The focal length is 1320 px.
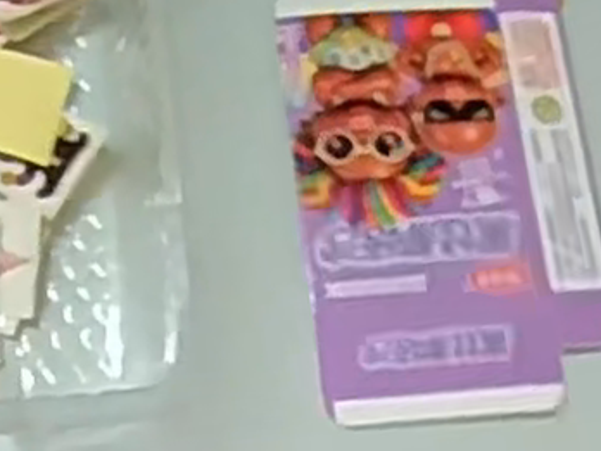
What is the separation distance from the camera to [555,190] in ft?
1.249

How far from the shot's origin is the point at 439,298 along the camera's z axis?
0.364 meters

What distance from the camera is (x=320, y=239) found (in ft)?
1.192

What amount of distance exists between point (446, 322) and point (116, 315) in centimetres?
8.9

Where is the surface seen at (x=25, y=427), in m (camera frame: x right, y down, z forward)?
(-0.071, 0.052, 0.334)

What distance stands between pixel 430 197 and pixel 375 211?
16 millimetres

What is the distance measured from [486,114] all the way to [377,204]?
0.042 metres

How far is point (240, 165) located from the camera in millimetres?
368

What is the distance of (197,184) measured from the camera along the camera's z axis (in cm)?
36.4

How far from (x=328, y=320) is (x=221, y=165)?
5.3 centimetres

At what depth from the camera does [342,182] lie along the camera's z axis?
37.2 cm

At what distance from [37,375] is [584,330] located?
149 mm

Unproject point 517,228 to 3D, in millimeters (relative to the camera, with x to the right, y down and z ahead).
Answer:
(59, 1, 374)

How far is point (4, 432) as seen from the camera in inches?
13.11

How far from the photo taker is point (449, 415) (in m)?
0.354

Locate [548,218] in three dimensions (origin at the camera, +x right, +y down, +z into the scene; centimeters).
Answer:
(6.8, -0.2, 37.7)

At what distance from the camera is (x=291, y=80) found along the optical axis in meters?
0.379

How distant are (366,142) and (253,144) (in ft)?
0.106
